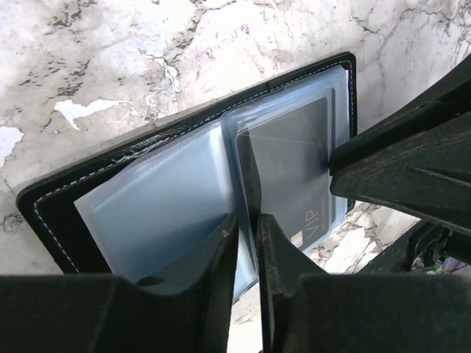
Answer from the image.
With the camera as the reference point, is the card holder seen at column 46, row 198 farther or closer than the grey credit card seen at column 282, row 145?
closer
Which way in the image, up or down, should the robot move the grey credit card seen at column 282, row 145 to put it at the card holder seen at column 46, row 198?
down
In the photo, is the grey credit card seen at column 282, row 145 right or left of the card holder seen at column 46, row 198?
right
